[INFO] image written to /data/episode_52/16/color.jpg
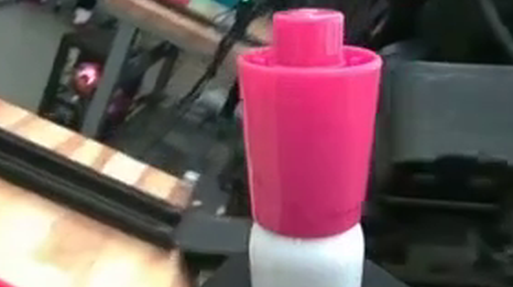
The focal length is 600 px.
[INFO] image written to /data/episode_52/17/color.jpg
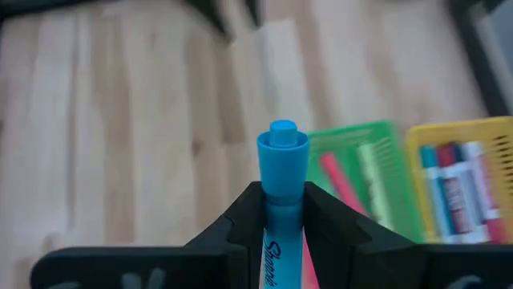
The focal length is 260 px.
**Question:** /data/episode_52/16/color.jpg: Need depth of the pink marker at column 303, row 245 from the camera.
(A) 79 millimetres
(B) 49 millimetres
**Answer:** A

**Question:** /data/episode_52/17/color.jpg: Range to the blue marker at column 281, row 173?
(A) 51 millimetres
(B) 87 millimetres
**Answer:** B

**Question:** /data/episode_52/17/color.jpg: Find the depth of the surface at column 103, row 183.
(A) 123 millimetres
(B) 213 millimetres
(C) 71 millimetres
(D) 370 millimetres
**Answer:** D

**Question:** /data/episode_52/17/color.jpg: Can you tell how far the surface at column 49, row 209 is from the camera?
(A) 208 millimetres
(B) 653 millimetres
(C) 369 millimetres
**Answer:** C

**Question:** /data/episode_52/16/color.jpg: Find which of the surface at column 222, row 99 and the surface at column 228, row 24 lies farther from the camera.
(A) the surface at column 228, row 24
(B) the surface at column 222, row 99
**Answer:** B

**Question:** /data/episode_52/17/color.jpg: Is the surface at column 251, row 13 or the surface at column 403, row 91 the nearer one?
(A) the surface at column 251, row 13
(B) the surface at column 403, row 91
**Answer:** A

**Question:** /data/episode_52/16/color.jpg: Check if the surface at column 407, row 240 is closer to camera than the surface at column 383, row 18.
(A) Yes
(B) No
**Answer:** A

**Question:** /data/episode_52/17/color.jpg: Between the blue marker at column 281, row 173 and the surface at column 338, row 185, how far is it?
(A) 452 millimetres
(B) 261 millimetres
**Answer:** B

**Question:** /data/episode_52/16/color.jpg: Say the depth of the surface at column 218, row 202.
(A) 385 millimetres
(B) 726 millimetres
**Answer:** B

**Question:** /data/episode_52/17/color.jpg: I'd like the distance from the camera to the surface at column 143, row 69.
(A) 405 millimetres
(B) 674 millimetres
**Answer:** A

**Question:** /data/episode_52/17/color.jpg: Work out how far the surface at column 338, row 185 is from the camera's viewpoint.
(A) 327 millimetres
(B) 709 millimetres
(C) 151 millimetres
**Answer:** A

